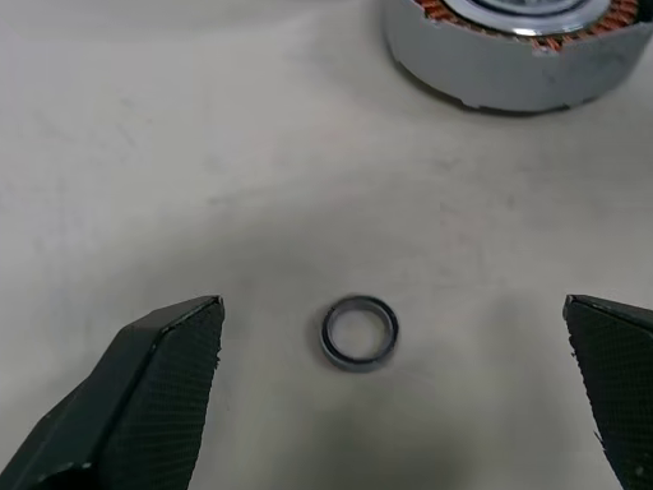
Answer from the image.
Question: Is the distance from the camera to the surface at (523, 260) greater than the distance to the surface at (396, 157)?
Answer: no

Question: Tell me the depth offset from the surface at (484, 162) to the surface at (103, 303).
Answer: -0.9 in

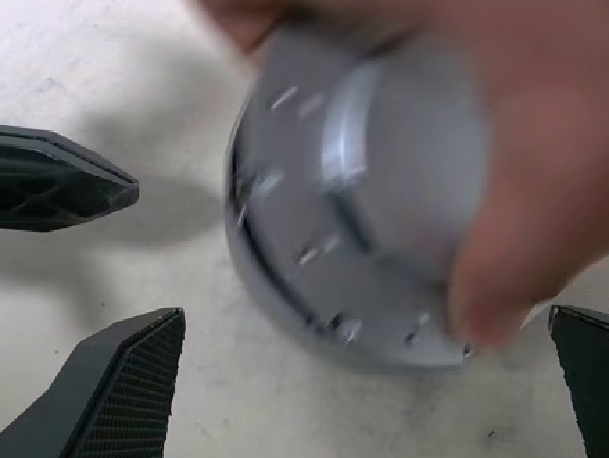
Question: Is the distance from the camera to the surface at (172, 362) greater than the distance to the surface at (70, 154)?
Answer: no

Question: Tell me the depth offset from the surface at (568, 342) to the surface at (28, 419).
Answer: -1.2 in

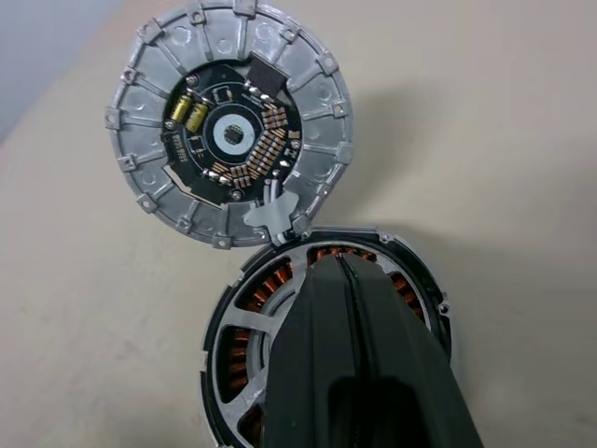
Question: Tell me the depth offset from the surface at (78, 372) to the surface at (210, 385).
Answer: -2.9 in

